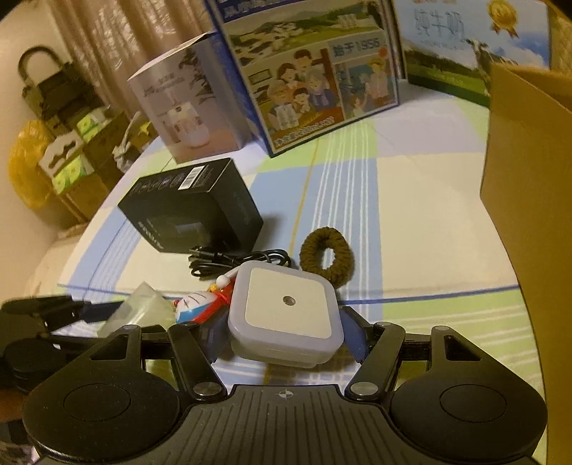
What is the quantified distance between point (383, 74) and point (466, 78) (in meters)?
0.147

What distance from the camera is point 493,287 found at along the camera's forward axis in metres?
0.147

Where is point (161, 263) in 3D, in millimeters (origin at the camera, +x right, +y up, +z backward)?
(-134, -17, -274)

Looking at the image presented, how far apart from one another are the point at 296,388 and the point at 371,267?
0.493 feet

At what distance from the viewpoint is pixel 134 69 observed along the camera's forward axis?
114.0cm

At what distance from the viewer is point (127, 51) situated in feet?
3.417

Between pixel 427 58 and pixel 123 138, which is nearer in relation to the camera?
pixel 427 58

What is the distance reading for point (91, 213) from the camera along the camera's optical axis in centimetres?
102.2

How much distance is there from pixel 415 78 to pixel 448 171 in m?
0.280

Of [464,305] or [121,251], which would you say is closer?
[464,305]

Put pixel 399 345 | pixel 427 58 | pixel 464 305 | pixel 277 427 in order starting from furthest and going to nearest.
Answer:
1. pixel 427 58
2. pixel 464 305
3. pixel 399 345
4. pixel 277 427

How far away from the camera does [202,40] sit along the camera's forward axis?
261 millimetres

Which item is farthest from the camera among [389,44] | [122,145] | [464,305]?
[122,145]

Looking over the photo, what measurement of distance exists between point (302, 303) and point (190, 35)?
1517 millimetres

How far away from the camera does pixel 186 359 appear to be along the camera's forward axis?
0.070 metres

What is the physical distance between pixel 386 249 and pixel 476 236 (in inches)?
3.15

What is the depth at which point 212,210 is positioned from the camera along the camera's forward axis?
200 millimetres

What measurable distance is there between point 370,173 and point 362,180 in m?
0.014

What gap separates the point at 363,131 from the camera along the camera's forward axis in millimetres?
319

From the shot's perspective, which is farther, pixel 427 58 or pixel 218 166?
pixel 427 58

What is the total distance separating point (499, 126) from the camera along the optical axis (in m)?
0.129

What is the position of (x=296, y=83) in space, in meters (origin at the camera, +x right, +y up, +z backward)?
(0.015, 0.197, -0.277)

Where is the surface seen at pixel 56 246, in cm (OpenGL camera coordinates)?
(-127.8, 0.6, -110.6)
